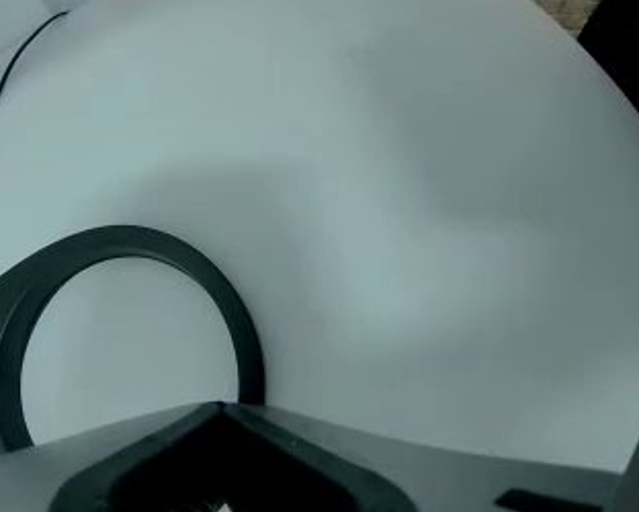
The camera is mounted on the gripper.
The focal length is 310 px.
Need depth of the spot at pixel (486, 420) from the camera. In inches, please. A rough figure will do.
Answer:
4 in
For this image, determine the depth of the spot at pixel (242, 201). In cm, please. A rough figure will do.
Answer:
13 cm
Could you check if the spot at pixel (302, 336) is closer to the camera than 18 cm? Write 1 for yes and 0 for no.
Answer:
1
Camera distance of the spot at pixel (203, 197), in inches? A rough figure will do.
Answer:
5 in
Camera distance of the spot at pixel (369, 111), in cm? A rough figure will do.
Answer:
15 cm
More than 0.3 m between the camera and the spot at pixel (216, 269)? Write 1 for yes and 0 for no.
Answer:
0
